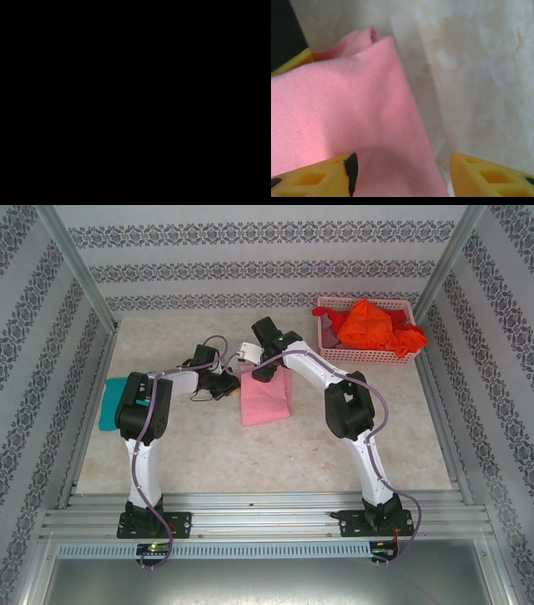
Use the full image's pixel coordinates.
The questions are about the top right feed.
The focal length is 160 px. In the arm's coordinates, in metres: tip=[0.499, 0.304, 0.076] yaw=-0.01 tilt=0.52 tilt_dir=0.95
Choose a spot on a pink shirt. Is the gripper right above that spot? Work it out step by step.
Pink shirt: pixel (345, 111)
Where the gripper would land: (384, 138)
Error right in the picture ≈ -0.032 m
Error up in the picture ≈ 0.026 m
Picture right, in the arm's axes = (cos(yaw), sin(yaw)) = (cos(-0.01), sin(-0.01)) = (1.000, -0.010)
Picture up, in the arm's axes = (-sin(yaw), cos(yaw)) = (0.010, 1.000)
Move = error right × picture right + error up × picture up = -0.032 × (1.000, -0.010) + 0.026 × (0.010, 1.000) = (-0.032, 0.026) m
Target = tip + move = (0.499, 0.304) + (-0.032, 0.026) = (0.467, 0.330) m
Length of the move = √((-0.032)² + 0.026²) = 0.041 m
Lined up (within 0.02 m)? 0.041 ≥ 0.02, so no
